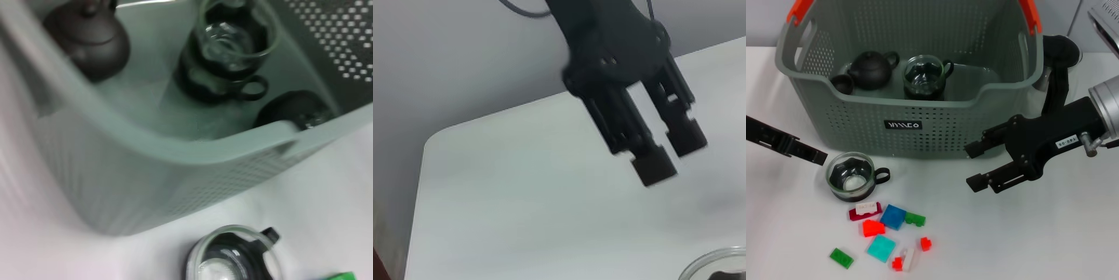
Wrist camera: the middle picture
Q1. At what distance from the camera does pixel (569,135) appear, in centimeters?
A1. It's about 67.8 cm away.

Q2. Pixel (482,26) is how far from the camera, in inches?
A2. Looks like 29.3 in.

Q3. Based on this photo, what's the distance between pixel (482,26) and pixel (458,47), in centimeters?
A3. Close to 3.7 cm.

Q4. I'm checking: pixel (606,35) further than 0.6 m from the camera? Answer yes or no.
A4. No.

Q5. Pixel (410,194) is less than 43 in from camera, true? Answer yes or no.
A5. Yes.

